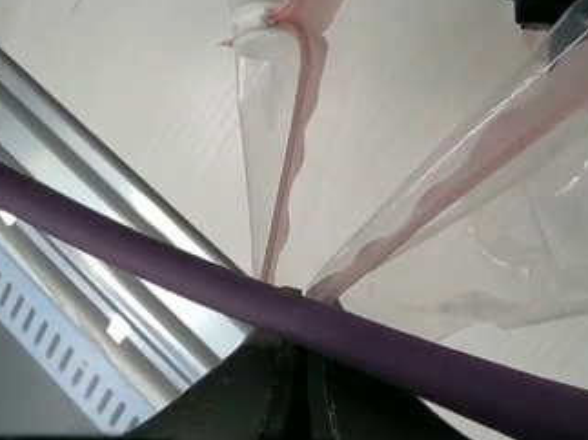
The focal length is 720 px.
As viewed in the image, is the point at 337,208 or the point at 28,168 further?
the point at 28,168

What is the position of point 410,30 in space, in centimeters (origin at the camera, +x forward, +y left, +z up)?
(28.4, -4.7, 7.6)

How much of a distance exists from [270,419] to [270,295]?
24mm

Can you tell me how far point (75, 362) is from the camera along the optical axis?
39.9cm

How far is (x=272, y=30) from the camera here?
1.024 feet

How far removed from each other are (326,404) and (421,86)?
0.712 feet

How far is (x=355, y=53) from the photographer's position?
0.972 feet

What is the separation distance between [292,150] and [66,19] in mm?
152

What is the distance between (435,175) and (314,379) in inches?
7.85

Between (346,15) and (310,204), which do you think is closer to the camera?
(346,15)

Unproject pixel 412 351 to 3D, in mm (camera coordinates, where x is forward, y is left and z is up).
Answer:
(92, -15, -17)

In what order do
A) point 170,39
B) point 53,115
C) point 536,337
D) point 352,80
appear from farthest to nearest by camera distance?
point 53,115 > point 170,39 > point 352,80 > point 536,337

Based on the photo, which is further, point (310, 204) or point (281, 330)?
point (310, 204)

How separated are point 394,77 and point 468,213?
63mm

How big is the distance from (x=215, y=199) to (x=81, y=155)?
8.6 cm

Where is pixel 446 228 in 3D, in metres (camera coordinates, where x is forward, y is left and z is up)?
(0.291, -0.063, -0.003)

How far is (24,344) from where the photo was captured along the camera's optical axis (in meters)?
0.417

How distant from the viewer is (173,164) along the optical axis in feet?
1.151

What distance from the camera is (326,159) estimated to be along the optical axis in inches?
12.20

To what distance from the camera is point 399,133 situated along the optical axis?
292 mm

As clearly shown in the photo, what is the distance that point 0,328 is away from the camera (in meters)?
0.425

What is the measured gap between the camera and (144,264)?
10.8 cm

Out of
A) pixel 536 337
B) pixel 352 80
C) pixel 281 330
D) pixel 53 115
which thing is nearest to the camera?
pixel 281 330
